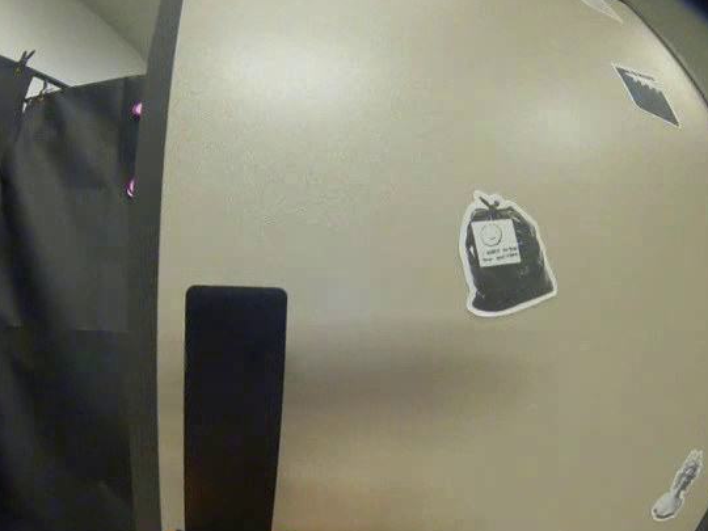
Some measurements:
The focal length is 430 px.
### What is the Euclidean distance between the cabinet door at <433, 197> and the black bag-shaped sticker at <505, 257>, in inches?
1.5 inches

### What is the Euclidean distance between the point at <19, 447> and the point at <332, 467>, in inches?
43.3 inches

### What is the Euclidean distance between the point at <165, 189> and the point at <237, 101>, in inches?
2.1 inches

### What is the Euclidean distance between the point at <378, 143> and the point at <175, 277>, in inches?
3.9 inches

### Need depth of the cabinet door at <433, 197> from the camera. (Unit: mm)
164 millimetres

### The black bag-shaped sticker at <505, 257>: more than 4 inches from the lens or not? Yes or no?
yes

